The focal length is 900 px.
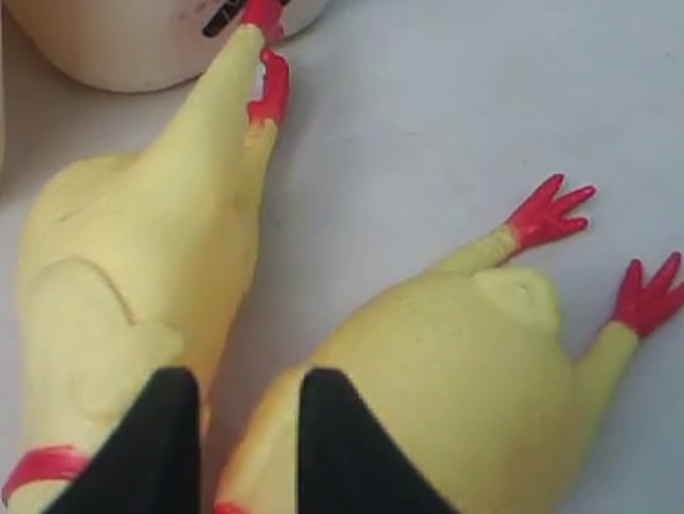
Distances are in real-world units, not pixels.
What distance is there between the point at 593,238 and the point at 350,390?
32.1 centimetres

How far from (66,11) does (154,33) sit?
0.119 feet

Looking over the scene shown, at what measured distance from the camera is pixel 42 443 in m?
0.236

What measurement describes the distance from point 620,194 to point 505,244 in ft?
0.246

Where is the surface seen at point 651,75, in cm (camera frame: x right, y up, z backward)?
(15.7, 9.3, -47.8)

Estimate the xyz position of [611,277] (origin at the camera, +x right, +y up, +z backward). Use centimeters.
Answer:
(11.3, -0.8, -40.0)

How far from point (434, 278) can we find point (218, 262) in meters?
0.072

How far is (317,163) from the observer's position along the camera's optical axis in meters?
0.399

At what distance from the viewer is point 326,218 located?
383 millimetres

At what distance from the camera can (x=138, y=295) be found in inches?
9.75

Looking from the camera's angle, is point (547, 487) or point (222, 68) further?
point (222, 68)

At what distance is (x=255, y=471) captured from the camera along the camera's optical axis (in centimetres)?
26.6

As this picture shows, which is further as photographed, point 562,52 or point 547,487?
point 562,52

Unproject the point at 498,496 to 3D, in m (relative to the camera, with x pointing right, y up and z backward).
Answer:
(0.044, -0.068, -0.273)

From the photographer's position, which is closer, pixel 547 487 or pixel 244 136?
pixel 547 487

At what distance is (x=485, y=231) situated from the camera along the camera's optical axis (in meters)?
0.398

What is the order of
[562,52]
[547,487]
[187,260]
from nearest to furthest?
[187,260] < [547,487] < [562,52]

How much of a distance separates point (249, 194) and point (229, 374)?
0.067 m

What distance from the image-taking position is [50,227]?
27.1 centimetres

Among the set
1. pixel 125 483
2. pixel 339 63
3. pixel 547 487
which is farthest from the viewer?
pixel 339 63

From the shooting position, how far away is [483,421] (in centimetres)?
27.2

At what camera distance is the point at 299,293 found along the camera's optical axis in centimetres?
36.1

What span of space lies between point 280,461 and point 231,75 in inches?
5.26
